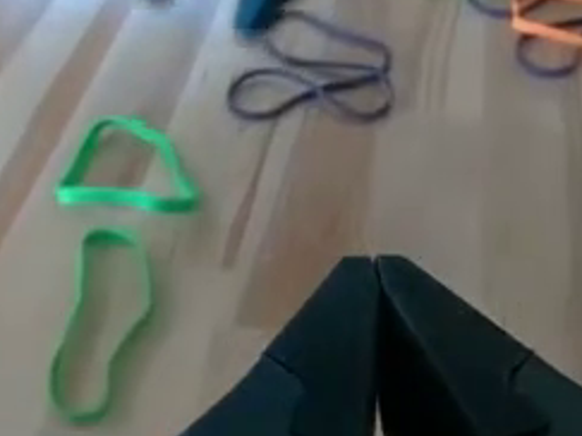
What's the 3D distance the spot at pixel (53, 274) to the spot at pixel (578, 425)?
25.1 centimetres
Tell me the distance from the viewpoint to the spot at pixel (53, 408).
25.4 centimetres
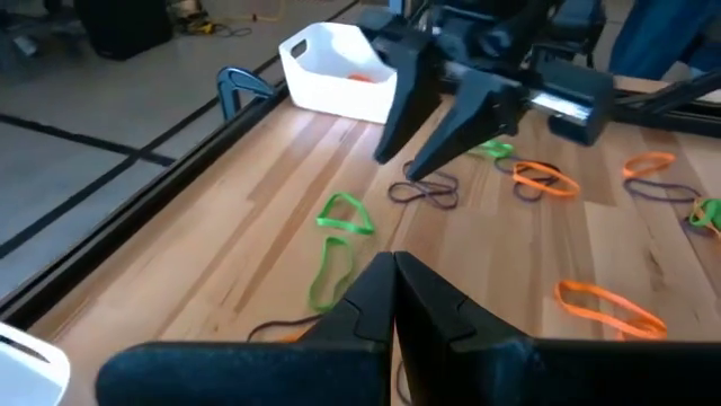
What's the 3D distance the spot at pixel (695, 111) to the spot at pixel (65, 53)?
390.0 centimetres
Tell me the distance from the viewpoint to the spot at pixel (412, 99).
25.1 centimetres
